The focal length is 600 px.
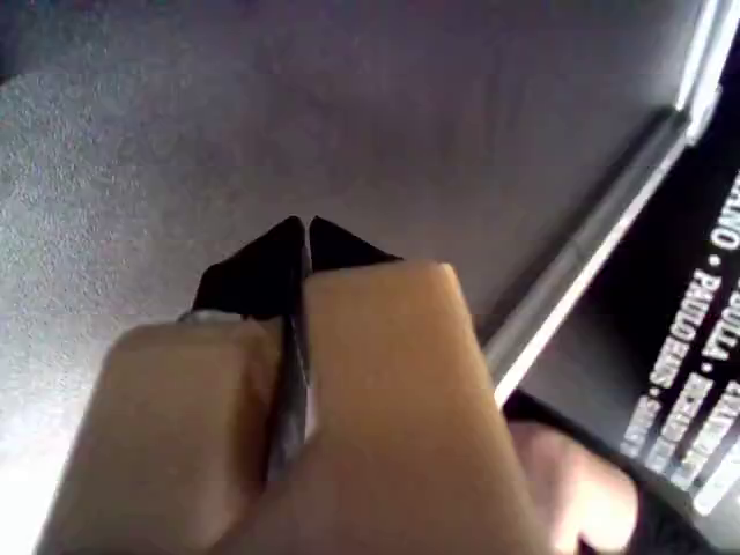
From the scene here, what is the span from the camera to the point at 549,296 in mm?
439

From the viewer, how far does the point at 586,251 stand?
1.488 ft
